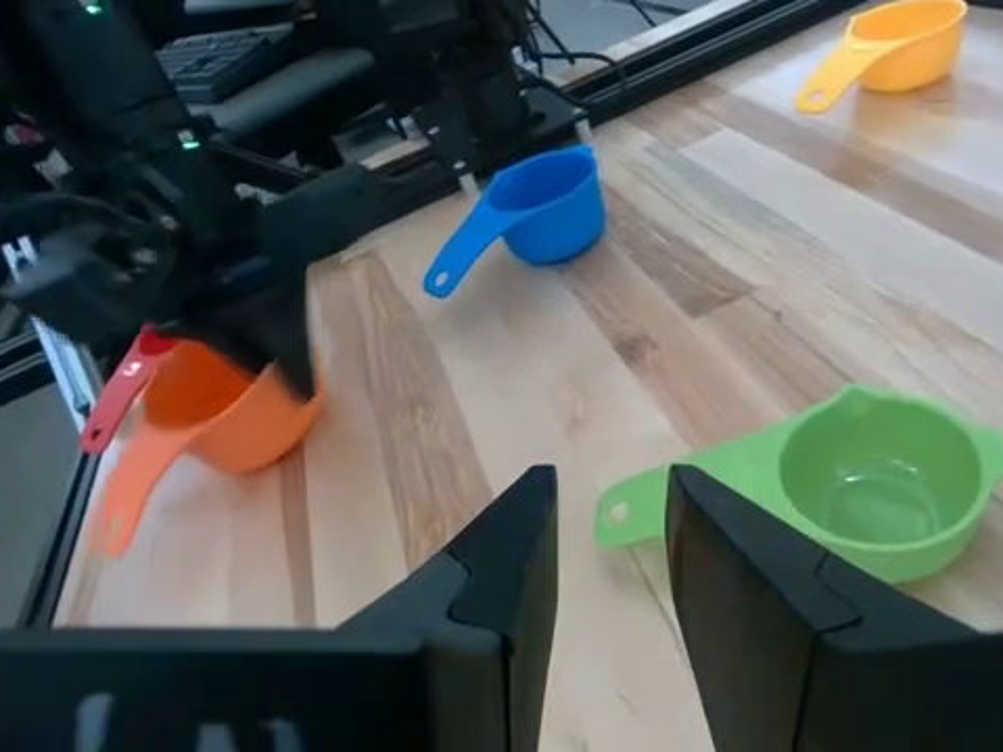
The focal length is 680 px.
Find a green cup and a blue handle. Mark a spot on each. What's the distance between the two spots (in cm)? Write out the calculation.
Green cup: pixel (872, 471), depth ≈ 24.9 cm
Blue handle: pixel (487, 222), depth ≈ 41.5 cm
Offset across the image ≈ 20.5 cm
Depth offset = 41.5 − 24.9 = 16.6 cm
Straight-line distance = √(offset across the image² + depth offset²) = √(20.5² + 16.6²) = 26.4 cm
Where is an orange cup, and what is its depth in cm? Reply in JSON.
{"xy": [228, 416], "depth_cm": 34.2}
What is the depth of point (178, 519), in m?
0.371
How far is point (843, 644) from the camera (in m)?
0.056
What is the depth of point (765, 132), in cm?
49.0
